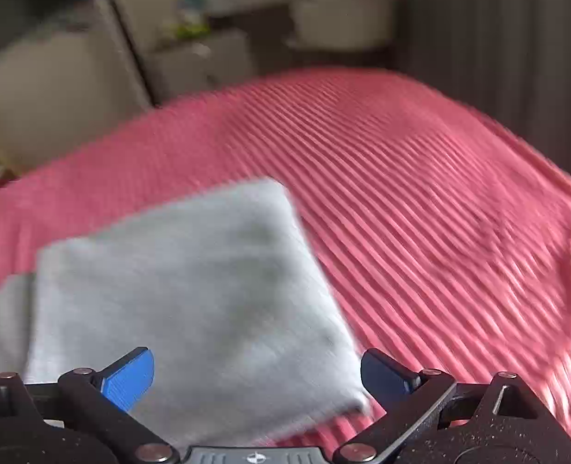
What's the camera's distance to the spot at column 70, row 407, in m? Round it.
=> Maybe 0.06 meters.
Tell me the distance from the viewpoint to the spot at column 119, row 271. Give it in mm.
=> 310 millimeters, roughly.
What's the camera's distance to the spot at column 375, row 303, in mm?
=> 264 millimeters from the camera.
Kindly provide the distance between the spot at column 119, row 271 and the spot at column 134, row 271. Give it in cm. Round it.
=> About 2 centimeters, straight-line.
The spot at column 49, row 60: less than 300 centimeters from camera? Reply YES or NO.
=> YES
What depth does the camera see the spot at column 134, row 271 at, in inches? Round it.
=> 12 inches.
